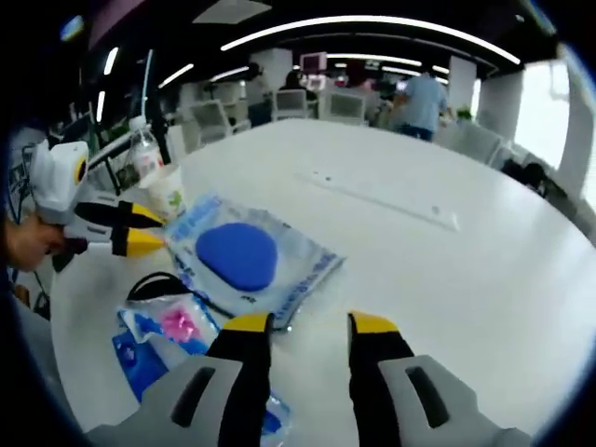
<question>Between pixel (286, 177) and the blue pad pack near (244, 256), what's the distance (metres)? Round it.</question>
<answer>0.21 metres</answer>
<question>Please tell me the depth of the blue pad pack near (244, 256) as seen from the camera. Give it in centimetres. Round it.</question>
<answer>20 centimetres</answer>
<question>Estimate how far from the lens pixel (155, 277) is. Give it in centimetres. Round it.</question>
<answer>18 centimetres</answer>
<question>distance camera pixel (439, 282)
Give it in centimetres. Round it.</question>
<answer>18 centimetres</answer>
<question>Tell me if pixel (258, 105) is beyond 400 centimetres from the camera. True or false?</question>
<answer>false</answer>
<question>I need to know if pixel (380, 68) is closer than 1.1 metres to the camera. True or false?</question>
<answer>false</answer>
